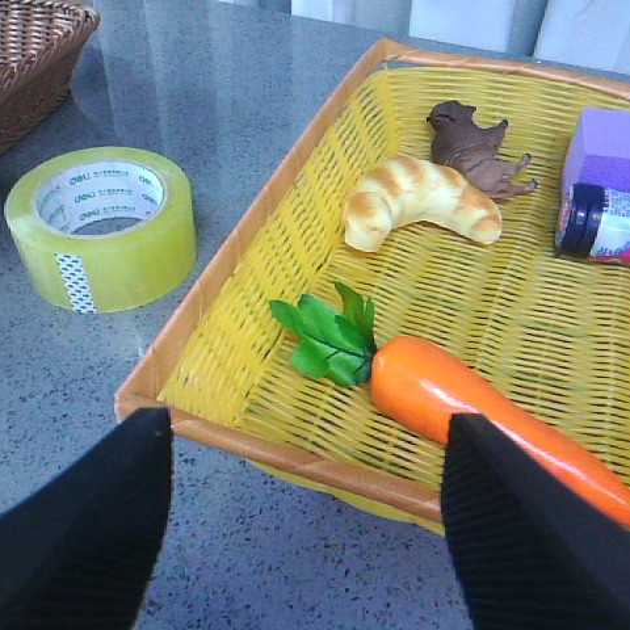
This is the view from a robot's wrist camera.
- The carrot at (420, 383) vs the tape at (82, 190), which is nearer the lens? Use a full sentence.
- Looking at the carrot at (420, 383) and the tape at (82, 190), the camera sits closer to the carrot.
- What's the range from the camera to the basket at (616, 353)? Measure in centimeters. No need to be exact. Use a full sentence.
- From the lens, the basket at (616, 353) is about 37 cm away.
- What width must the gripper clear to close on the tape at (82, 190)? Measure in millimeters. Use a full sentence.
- In reality, the tape at (82, 190) is 102 mm wide.
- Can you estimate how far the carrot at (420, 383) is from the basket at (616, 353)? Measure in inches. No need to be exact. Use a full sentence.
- The segment joining the basket at (616, 353) and the carrot at (420, 383) has a length of 5 in.
